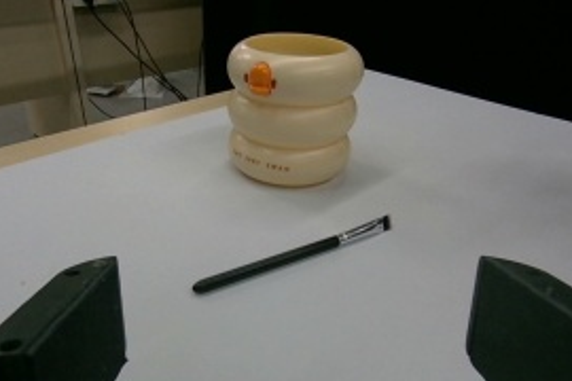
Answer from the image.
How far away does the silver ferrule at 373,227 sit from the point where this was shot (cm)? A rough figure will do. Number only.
33
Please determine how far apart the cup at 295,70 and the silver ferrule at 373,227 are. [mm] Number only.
121
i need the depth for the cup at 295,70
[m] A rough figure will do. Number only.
0.31
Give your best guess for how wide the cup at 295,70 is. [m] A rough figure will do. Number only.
0.10
